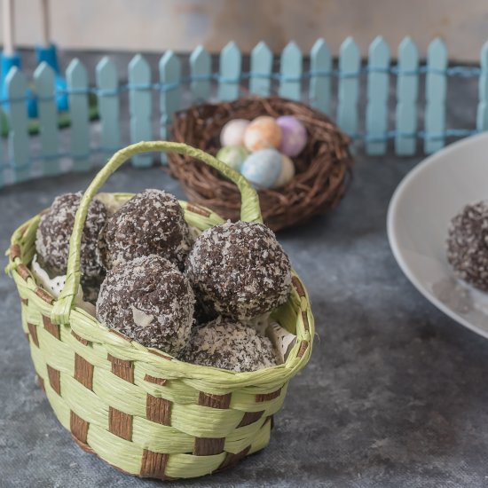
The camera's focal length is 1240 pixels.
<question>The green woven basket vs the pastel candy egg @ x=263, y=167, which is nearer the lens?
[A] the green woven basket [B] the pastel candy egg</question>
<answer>[A] the green woven basket</answer>
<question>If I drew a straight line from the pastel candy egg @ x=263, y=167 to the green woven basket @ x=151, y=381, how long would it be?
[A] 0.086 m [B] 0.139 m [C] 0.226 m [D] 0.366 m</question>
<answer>[C] 0.226 m</answer>
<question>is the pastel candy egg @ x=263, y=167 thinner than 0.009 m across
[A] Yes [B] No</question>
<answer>[B] No</answer>
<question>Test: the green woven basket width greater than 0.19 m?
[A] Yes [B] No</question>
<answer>[B] No</answer>
